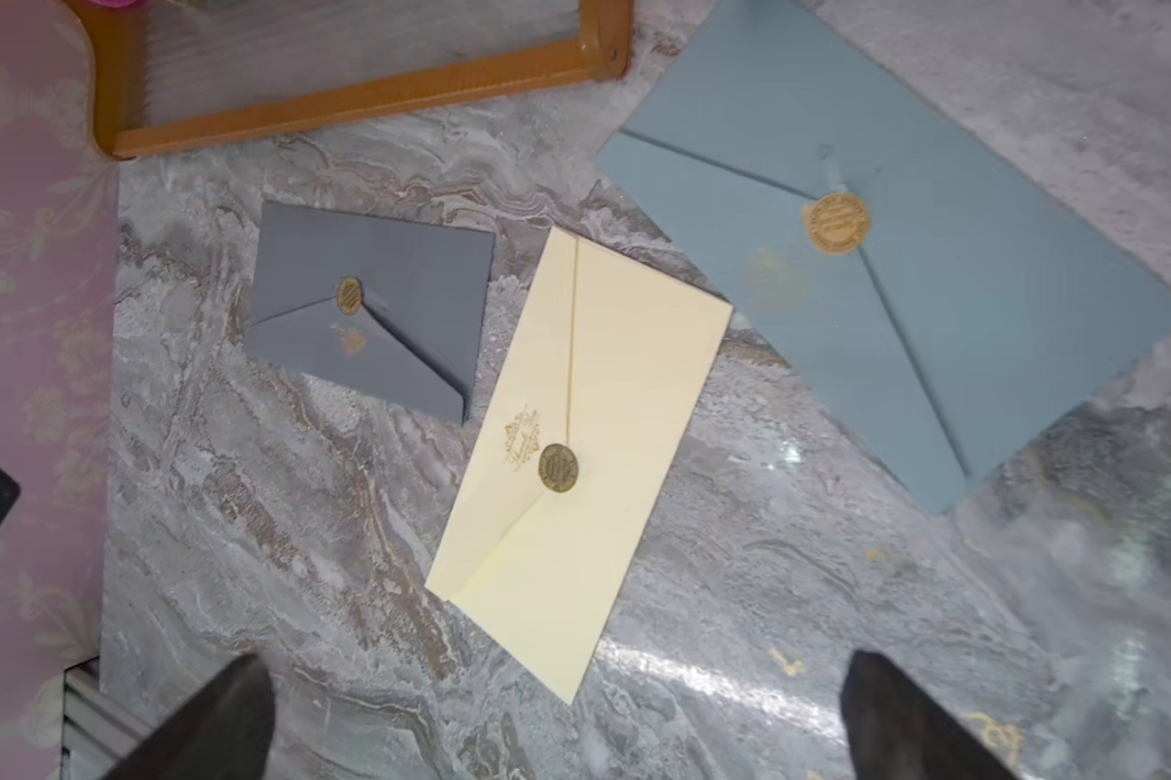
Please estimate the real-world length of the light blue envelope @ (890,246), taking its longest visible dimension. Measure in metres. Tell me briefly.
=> The physical length of the light blue envelope @ (890,246) comes to roughly 0.219m.
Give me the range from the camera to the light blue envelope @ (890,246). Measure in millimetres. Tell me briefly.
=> The range from the camera to the light blue envelope @ (890,246) is 263mm.
